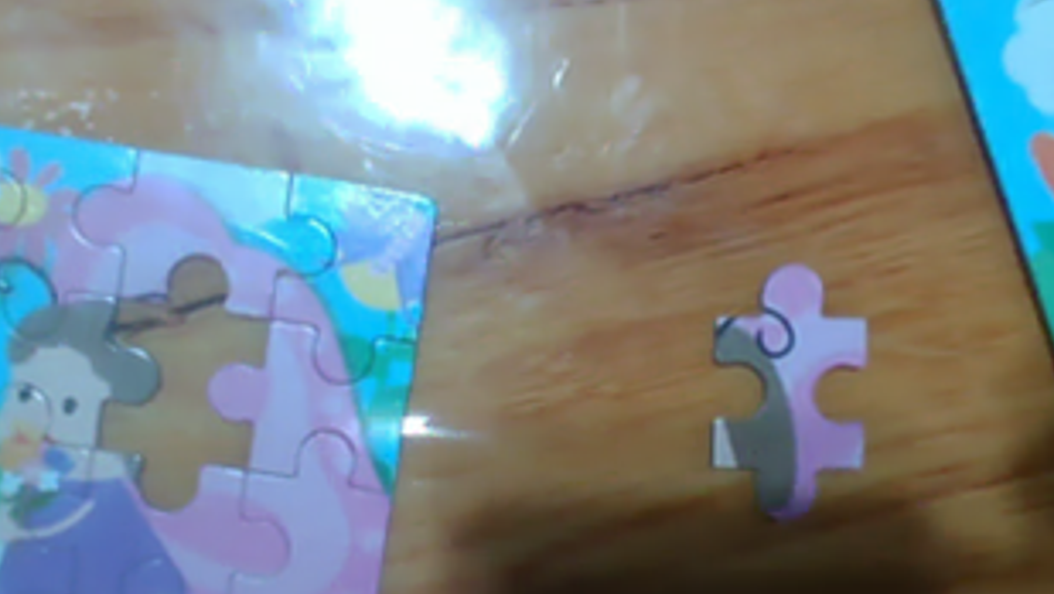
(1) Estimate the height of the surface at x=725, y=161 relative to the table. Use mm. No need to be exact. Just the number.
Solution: 0
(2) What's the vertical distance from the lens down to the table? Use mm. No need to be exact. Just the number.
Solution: 313
